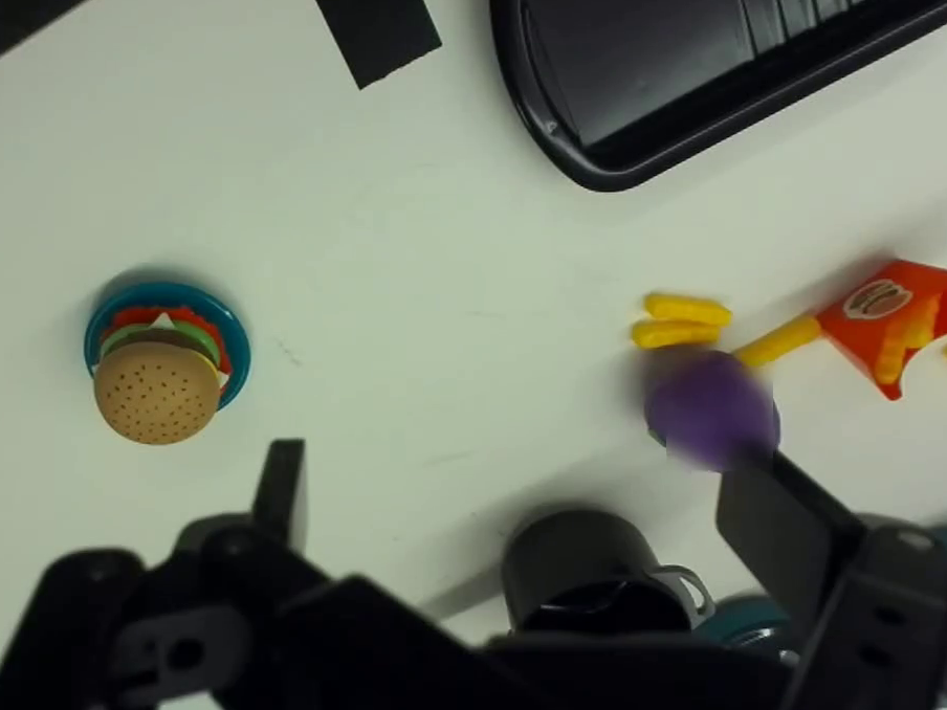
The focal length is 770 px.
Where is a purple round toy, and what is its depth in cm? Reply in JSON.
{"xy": [712, 415], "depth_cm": 46.5}
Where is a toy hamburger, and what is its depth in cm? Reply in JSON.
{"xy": [168, 345], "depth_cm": 42.3}
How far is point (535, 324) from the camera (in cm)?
49.1
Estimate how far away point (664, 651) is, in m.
0.095
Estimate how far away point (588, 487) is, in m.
0.554
